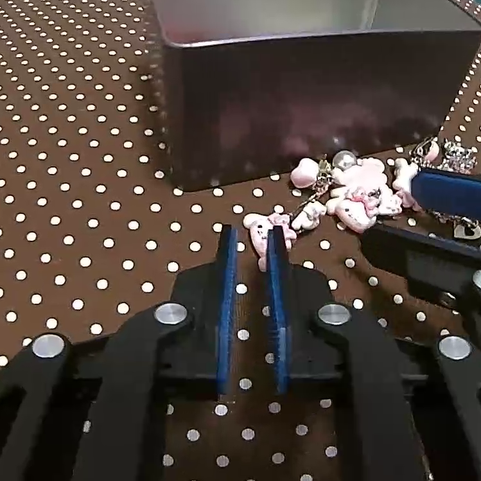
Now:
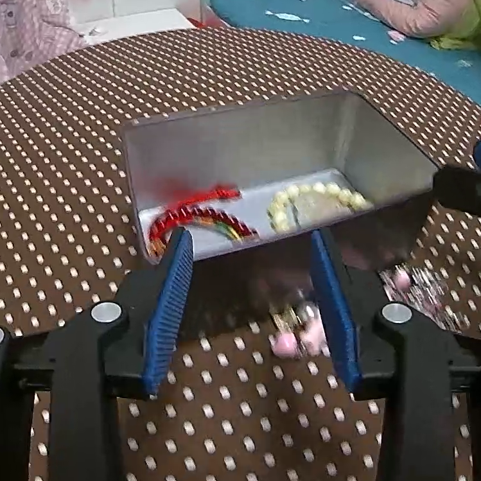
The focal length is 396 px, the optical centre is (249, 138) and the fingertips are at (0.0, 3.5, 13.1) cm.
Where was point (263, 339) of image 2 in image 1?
[284, 187]
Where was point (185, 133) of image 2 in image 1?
out of view
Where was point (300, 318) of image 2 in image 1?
[333, 169]
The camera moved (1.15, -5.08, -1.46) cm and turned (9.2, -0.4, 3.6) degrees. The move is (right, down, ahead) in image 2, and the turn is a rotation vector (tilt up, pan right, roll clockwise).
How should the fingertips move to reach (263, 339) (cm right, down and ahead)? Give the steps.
Same point in image 1: (284, 187)
Lens distortion: too large to triangulate
Estimated depth: about 17.4 cm
Right of the camera: about 0.7 cm
Down from the camera: about 9.7 cm
From the fingertips = (right, down, depth) - fingertips = (0.7, 9.7, 17.4) - (0.0, 3.5, 13.1) = (0.7, 6.2, 4.3) cm
Is that point where the fingertips would close? no
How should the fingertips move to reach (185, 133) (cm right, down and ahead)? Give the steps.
Same point in image 1: out of view, so can't triangulate
Estimated depth: about 21.6 cm
Right of the camera = (x - centre x) * depth / focal length = (185 - 249) * 21.6 / 396 = -3.5 cm
Down from the camera = (y - centre y) * depth / focal length = (133 - 138) * 21.6 / 396 = -0.3 cm
From the fingertips = (right, down, depth) - fingertips = (-3.5, -0.3, 21.6) - (0.0, 3.5, 13.1) = (-3.5, -3.8, 8.5) cm
Is that point where the fingertips would close? no
